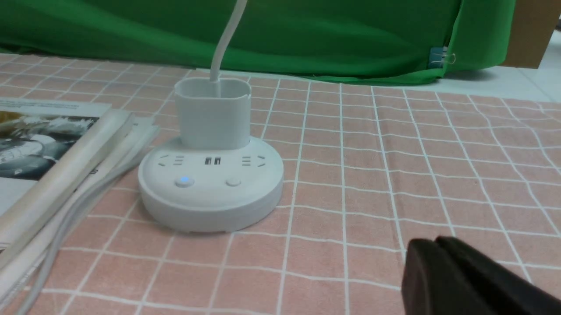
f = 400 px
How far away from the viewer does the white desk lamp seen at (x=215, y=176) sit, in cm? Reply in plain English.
The depth of the white desk lamp seen at (x=215, y=176) is 35.5 cm.
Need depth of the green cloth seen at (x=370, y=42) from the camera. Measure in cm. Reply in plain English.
The green cloth seen at (x=370, y=42) has a depth from the camera of 62.6 cm.
